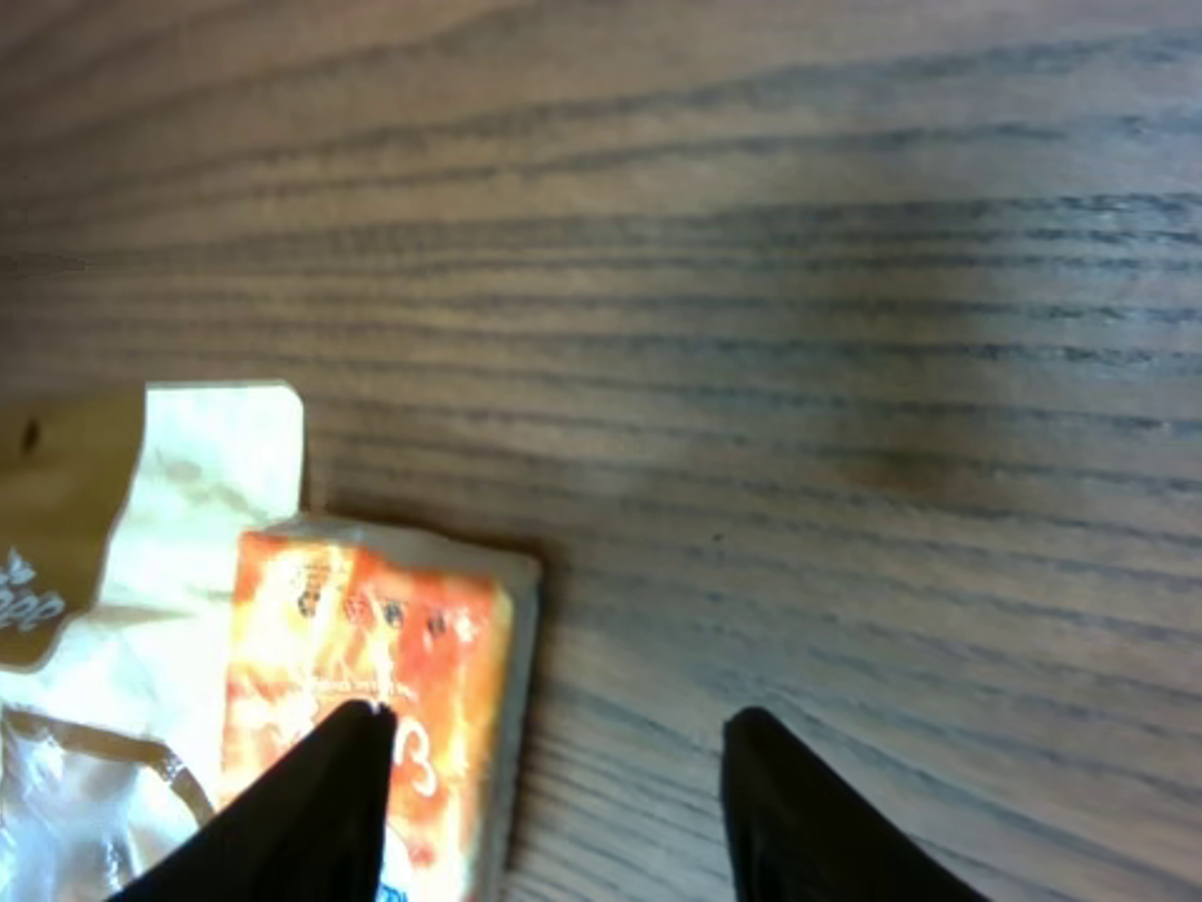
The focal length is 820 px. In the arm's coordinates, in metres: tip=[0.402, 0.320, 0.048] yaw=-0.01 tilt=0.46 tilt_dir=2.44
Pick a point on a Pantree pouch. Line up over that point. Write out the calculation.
Pantree pouch: pixel (26, 547)
Going straight down, the gripper lands at: (669, 605)
Offset right in the image ≈ -0.144 m
Offset up in the image ≈ 0.000 m
Image right, in the arm's axes = (cos(yaw), sin(yaw)) = (cos(-0.01), sin(-0.01)) = (1.000, -0.010)
Image up, in the arm's axes = (-sin(yaw), cos(yaw)) = (0.010, 1.000)
Move = offset right · image right + offset up · image up = -0.144 · (1.000, -0.010) + 0.000 · (0.010, 1.000) = (-0.144, 0.001) m
Goal = tip + move = (0.402, 0.320) + (-0.144, 0.001) = (0.258, 0.321) m
Length of the move = √((-0.144)² + 0.001²) = 0.144 m
Lined up before the move (within 0.02 m)? 0.144 ≥ 0.02, so no
